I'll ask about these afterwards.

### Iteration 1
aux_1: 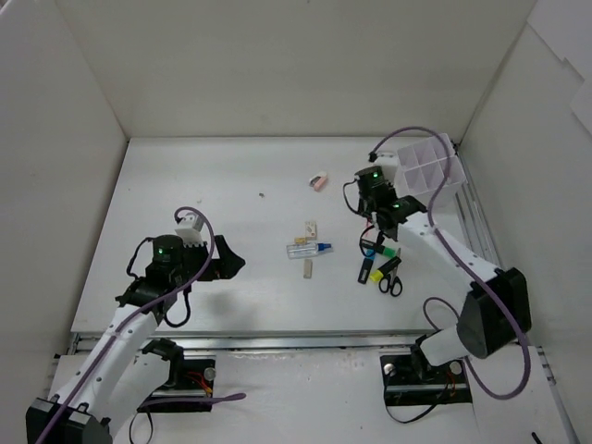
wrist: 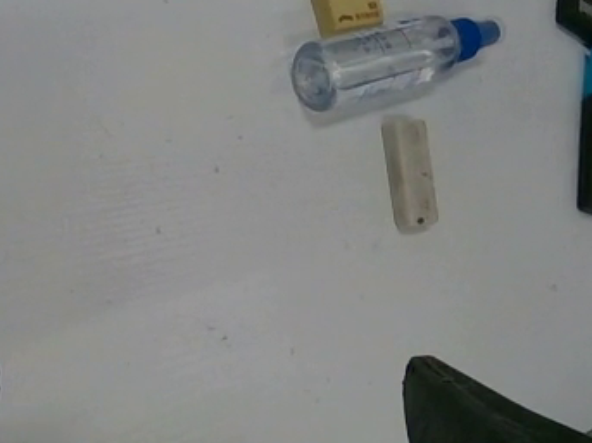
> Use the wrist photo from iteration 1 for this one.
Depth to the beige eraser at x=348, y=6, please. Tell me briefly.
About 33.7 centimetres.
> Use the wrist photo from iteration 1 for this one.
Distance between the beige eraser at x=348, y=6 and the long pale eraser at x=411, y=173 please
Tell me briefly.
roughly 8.6 centimetres

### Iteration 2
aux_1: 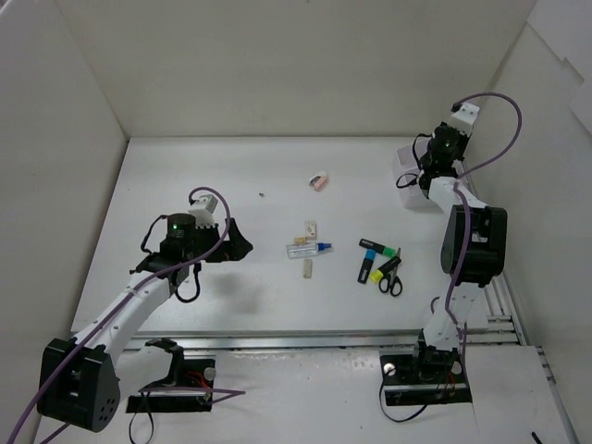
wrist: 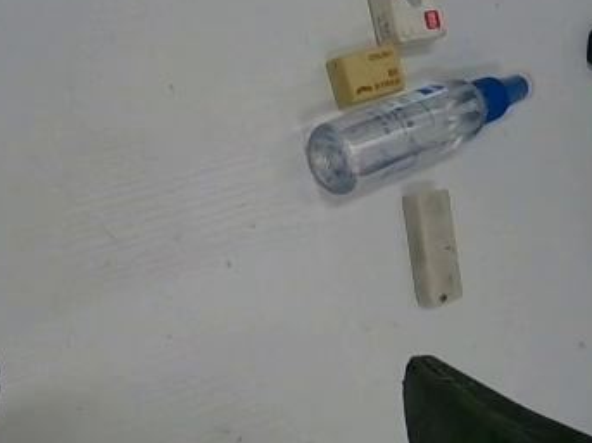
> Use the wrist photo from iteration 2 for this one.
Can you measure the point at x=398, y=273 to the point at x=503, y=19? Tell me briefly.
My estimate is 15.6 centimetres.
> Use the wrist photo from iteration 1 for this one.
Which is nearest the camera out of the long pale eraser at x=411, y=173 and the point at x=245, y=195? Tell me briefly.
That's the point at x=245, y=195.
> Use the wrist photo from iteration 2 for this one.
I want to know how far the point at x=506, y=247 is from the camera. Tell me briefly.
It's 37.2 centimetres away.
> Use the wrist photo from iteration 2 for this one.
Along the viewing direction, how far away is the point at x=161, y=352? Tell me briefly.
The depth is 25.8 centimetres.
